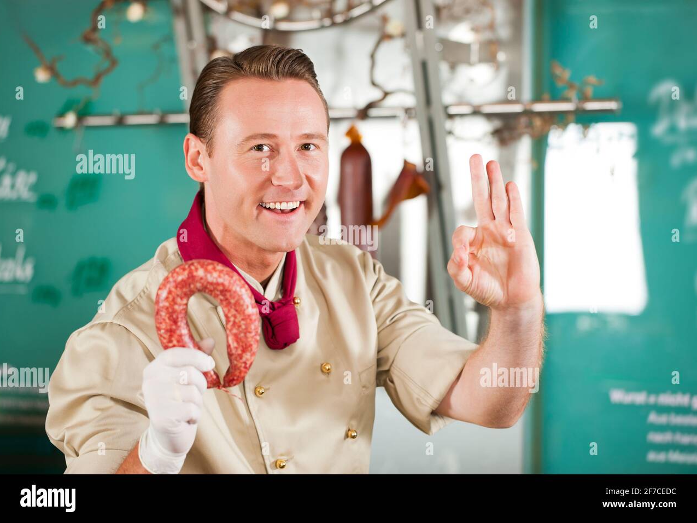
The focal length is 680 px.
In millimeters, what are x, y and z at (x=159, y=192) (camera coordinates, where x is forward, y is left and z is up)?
(2060, 572, 208)

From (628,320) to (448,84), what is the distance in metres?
0.94

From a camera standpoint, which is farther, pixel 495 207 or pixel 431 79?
pixel 431 79

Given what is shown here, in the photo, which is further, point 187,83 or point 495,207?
point 187,83

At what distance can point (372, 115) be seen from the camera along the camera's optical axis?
2.13 metres

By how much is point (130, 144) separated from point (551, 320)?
1418mm

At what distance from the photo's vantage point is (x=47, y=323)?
208 centimetres

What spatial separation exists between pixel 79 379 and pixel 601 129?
1.69m

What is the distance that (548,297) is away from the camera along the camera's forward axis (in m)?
2.16

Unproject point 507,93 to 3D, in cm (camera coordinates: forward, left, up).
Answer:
(214, -50, 53)

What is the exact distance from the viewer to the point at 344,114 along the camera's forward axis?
2129 mm

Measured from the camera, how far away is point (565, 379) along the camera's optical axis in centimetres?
218

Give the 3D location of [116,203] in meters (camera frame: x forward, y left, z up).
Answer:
(2.06, 0.70, 0.17)

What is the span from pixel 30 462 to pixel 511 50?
6.41 ft

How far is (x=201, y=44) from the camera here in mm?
2094

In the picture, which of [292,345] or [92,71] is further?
[92,71]

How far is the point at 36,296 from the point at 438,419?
4.23 ft

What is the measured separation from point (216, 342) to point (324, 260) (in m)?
0.35

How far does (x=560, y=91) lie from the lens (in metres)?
2.14

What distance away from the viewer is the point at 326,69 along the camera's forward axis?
2.11 metres

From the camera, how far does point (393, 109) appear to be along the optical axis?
2.14m
